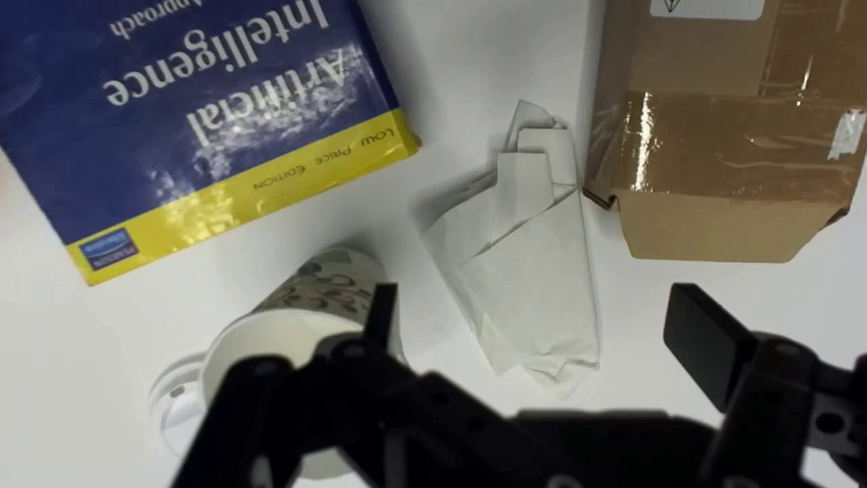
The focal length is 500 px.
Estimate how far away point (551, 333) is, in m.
0.34
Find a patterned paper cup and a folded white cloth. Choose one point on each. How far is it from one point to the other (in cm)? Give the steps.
Patterned paper cup: at (299, 325), depth ~ 20.1 cm
Folded white cloth: at (534, 271), depth ~ 32.0 cm
Offset across the image ~ 12.0 cm
Depth offset = 32.0 - 20.1 = 11.9 cm
Distance = sqrt(offset across the image**2 + depth offset**2) = sqrt(12.0**2 + 11.9**2) = 16.9 cm
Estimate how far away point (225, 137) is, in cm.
24.1
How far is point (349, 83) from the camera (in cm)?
23.7
